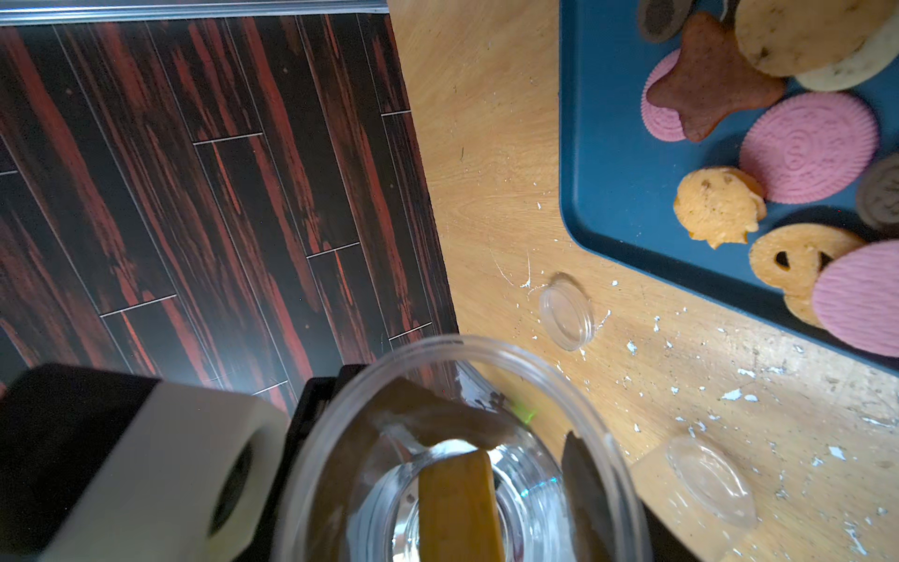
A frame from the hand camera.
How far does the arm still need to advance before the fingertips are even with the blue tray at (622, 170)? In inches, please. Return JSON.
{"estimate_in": 6.6}
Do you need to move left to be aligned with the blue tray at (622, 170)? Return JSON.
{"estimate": false}
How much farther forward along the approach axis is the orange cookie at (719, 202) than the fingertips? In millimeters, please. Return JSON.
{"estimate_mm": 97}
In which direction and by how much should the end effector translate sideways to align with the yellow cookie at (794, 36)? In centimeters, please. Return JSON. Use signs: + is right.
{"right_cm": 13.1}
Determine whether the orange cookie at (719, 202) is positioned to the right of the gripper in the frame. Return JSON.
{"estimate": true}
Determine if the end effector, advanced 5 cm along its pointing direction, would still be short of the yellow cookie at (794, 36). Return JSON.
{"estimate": true}
